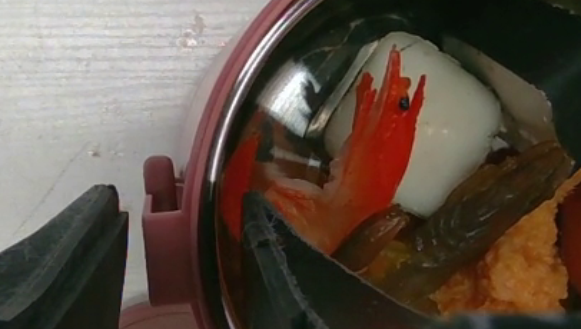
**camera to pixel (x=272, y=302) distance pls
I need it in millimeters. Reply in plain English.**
Approximately 84 millimetres.

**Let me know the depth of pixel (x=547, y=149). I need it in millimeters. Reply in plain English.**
About 165 millimetres.

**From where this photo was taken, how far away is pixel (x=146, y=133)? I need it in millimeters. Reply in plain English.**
285 millimetres, roughly.

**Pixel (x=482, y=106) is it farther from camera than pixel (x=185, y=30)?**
No.

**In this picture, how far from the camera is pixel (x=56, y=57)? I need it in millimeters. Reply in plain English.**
It's about 273 millimetres away.

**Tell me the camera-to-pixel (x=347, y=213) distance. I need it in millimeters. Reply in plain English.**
159 millimetres or so.

